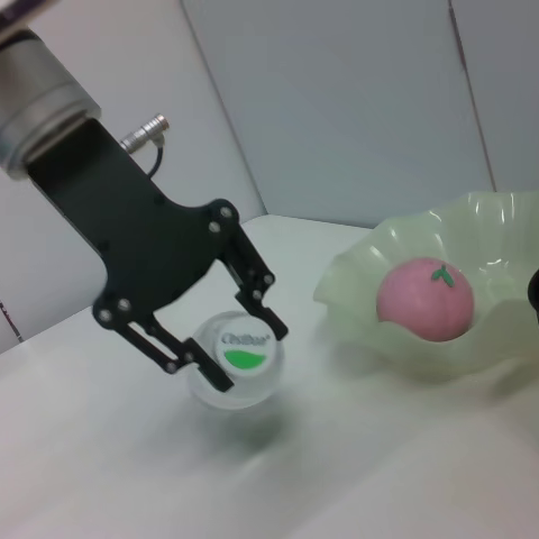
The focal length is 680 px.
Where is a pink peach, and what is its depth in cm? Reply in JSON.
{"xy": [426, 297], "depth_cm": 45.4}
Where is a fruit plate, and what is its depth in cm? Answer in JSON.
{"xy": [504, 271], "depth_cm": 53.7}
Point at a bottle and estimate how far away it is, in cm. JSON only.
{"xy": [240, 364], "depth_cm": 38.8}
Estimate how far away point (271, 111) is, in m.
0.798
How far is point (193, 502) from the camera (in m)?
0.420
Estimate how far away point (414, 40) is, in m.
0.573
